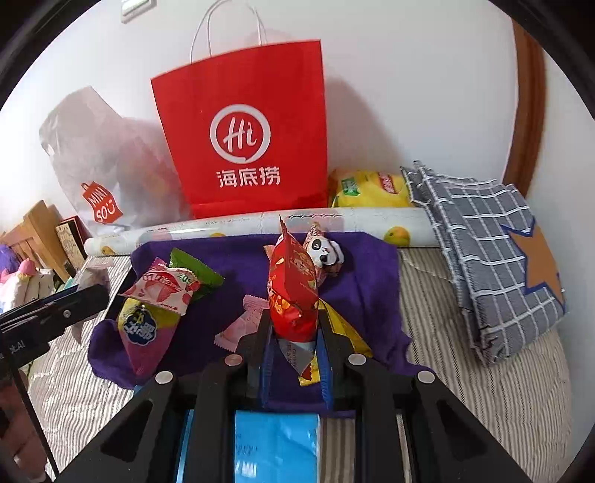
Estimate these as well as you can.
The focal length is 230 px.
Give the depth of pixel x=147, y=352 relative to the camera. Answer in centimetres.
17.7 cm
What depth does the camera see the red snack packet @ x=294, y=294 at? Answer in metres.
0.088 m
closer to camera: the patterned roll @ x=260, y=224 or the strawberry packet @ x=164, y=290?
the strawberry packet
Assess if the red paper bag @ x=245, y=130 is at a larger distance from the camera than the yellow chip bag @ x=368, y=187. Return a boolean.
false
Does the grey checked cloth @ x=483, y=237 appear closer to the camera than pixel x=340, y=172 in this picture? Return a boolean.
true
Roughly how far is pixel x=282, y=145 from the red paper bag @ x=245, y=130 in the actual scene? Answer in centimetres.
5.1 cm
